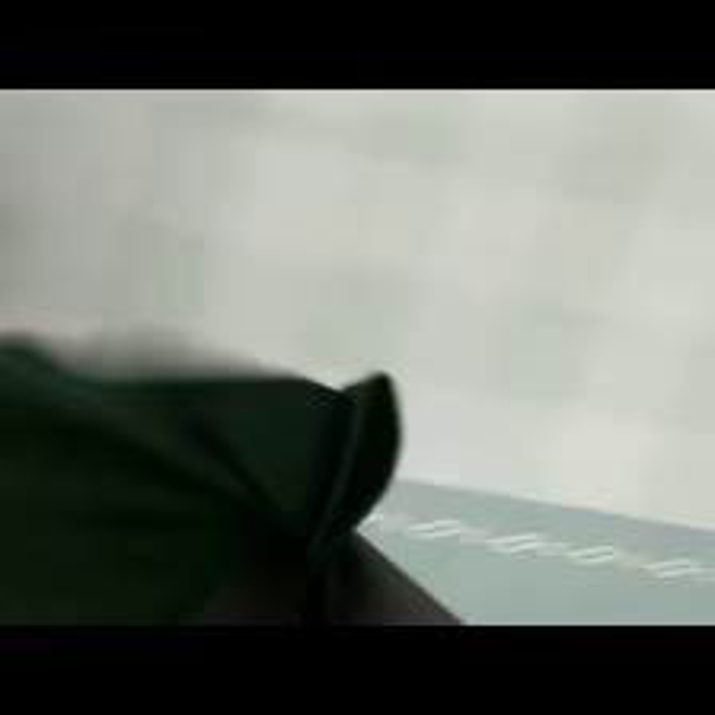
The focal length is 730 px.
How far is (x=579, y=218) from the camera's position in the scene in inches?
11.71

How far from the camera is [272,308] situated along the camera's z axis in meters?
0.299

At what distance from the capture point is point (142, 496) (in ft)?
0.999

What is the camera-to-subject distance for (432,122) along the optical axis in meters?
0.289

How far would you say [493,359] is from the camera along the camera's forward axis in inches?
12.03

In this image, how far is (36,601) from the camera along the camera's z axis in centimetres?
30.9

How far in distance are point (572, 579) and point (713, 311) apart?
0.421ft

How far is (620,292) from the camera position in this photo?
30.3cm

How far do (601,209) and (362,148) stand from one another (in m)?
0.100

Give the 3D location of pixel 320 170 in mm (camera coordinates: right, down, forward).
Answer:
(4, -90, 291)

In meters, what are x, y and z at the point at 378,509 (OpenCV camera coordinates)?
(0.029, 0.048, 0.314)

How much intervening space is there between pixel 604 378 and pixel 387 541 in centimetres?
11.5

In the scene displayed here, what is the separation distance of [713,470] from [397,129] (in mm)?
199

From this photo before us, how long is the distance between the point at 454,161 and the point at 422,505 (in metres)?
0.143

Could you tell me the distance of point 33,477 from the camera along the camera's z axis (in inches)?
11.94

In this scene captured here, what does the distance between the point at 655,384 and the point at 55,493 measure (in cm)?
25.6

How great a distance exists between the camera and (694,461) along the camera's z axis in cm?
31.7

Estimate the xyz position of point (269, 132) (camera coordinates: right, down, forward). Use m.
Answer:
(-0.016, -0.104, 0.288)
